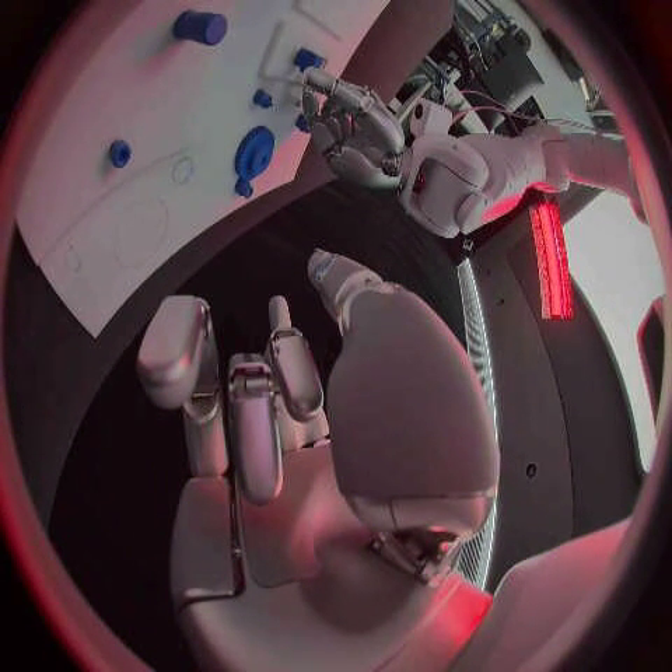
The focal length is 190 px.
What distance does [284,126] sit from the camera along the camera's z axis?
8.00 inches

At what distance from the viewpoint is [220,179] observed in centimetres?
17.8

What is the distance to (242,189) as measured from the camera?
21.1 centimetres

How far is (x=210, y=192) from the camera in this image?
177mm

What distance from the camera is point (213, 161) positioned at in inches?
5.89

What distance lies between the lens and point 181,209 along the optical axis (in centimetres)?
15.2

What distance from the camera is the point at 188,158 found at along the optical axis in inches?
4.67
